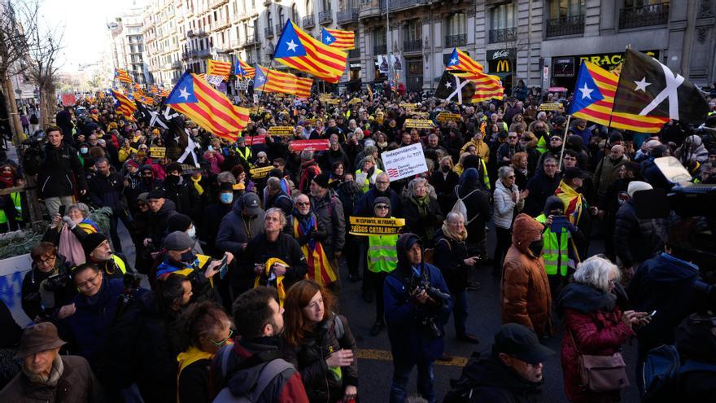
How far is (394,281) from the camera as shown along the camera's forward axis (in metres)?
3.54

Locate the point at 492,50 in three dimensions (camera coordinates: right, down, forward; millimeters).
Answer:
(8182, -9146, 28297)

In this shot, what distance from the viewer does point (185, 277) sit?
122 inches

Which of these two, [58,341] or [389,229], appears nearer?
[58,341]

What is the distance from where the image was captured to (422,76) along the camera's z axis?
116 feet

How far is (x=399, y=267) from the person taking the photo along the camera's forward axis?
11.8ft

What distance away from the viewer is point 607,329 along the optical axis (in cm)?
296

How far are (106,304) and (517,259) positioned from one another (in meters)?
3.13

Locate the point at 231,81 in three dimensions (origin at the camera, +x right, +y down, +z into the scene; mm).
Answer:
(-13966, -13293, 51406)

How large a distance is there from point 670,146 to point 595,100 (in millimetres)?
1959

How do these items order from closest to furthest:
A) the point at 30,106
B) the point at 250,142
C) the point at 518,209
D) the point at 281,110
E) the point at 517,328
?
the point at 517,328 → the point at 518,209 → the point at 250,142 → the point at 281,110 → the point at 30,106

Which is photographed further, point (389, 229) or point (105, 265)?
point (389, 229)

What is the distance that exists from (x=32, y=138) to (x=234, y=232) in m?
6.19

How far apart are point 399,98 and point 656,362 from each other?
79.9 feet

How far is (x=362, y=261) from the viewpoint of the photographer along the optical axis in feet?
24.8

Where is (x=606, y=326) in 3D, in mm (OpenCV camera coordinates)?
(1588, 795, 2975)

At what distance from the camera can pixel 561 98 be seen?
19.7m

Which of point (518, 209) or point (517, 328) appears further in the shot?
point (518, 209)

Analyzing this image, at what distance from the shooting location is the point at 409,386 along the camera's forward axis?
4.20 m

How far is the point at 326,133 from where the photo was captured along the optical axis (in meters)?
10.1

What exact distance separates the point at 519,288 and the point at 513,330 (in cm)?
148

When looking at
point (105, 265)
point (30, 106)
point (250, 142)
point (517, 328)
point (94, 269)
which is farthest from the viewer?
point (30, 106)

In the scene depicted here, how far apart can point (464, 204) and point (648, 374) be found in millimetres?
3621
